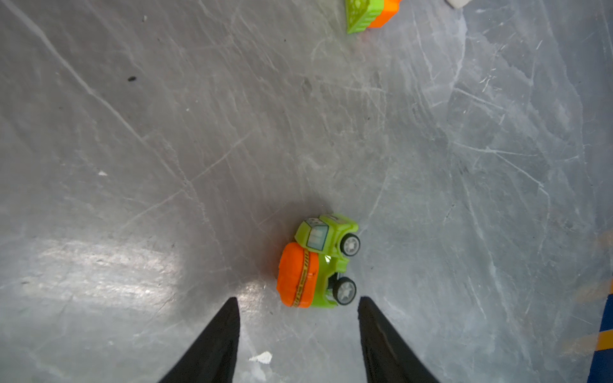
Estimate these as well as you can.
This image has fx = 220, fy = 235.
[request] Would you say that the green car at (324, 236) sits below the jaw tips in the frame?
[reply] No.
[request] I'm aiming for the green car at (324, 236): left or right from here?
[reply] Right.
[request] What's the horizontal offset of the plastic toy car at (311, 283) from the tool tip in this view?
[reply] 0.8 centimeters to the right.
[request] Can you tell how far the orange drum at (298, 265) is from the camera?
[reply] 11.2 centimeters.
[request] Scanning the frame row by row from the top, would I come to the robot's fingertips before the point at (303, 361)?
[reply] Yes.
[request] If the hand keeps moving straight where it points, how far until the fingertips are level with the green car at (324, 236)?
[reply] 2.8 centimeters.
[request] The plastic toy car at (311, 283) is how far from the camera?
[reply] 11.1 centimeters.
